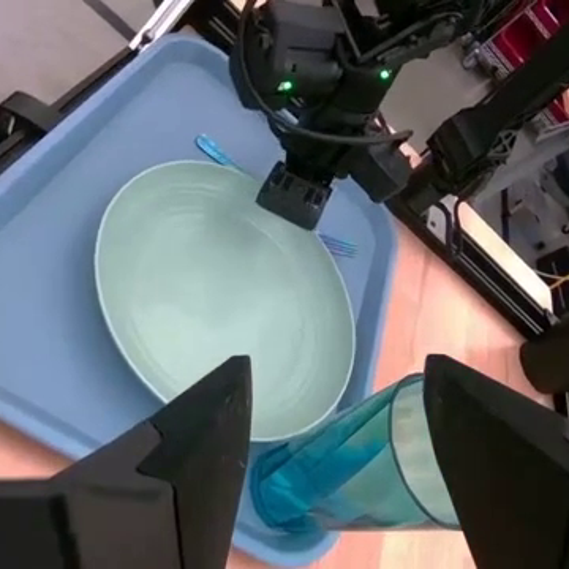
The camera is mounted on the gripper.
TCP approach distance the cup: 15.4 cm
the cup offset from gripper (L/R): 3.0 cm right
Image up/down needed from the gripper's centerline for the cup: Down
